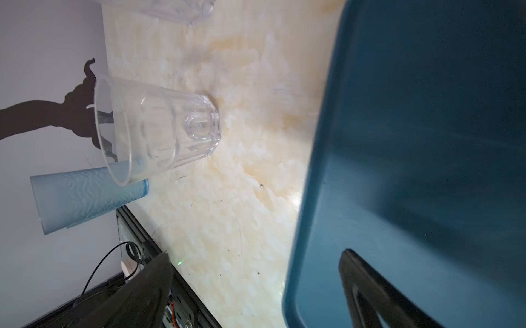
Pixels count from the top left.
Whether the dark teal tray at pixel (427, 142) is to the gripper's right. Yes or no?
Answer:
yes
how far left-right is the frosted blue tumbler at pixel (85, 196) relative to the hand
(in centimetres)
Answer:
26.4 centimetres left
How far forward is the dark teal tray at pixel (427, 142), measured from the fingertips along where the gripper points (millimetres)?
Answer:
approximately 27 millimetres
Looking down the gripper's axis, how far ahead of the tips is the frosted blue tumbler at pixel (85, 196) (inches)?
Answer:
approximately 6.4 inches
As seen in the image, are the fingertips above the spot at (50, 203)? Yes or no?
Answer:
no
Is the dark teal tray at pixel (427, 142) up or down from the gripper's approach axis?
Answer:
up
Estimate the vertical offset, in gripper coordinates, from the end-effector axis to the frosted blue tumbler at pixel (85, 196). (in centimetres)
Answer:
8.7 centimetres down
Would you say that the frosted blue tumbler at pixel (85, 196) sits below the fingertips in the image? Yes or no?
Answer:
no
